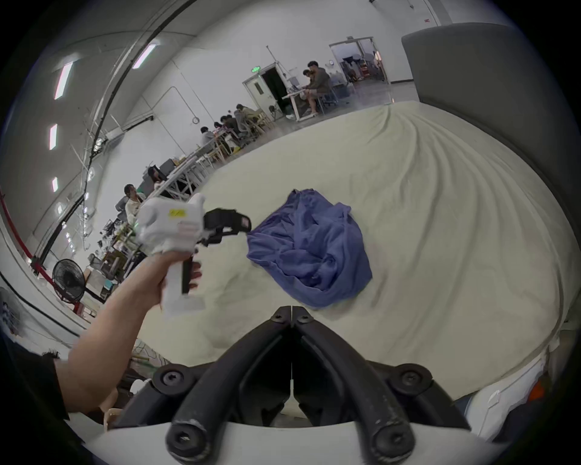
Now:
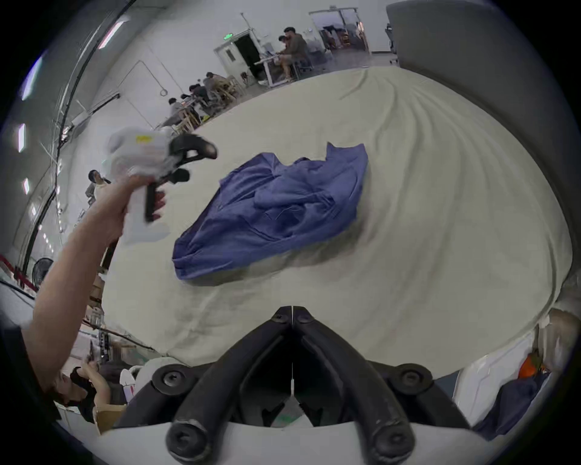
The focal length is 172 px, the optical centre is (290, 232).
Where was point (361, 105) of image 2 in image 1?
[386, 149]
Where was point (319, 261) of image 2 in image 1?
[348, 302]
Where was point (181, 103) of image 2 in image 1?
[212, 133]
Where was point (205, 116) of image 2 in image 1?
[235, 147]
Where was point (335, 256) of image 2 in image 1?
[362, 299]
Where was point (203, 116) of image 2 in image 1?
[233, 147]
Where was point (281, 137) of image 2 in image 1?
[314, 182]
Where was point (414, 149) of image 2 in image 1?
[434, 195]
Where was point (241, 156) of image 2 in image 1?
[276, 198]
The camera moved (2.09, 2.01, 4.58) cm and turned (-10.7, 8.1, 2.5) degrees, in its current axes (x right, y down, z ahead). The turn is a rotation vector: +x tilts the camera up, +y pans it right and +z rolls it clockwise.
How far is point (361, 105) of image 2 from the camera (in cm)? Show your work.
Match in image 1: (386, 149)
Lens distortion: too large to triangulate
Depth: about 42.6 cm
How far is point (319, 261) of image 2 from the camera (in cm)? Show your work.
Match in image 1: (348, 302)
Lens distortion: too large to triangulate
Depth: about 24.4 cm
